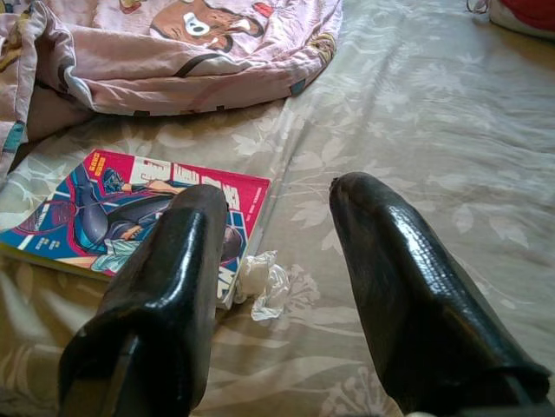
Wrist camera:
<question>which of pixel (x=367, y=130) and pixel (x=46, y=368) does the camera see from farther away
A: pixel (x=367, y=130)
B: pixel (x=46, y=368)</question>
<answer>A</answer>
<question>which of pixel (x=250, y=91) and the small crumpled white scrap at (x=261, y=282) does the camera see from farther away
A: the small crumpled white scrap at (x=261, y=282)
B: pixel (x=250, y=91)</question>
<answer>B</answer>
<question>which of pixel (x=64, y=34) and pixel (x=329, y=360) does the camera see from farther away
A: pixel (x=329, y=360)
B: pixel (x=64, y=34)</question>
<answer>B</answer>
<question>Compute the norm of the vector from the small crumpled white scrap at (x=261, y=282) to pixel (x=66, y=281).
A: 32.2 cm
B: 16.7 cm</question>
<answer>B</answer>
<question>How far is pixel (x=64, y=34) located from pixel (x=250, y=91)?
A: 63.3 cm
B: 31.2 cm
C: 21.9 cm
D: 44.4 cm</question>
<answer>C</answer>
